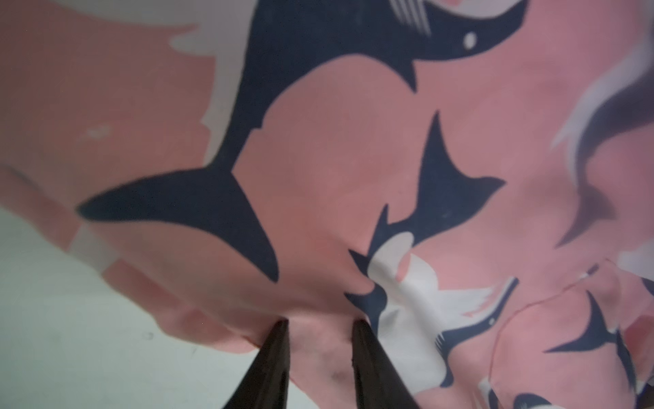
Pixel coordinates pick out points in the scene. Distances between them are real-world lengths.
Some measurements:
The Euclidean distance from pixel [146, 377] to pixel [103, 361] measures 2 cm.
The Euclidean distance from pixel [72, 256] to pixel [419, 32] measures 13 cm.
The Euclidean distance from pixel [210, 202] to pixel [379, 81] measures 7 cm.
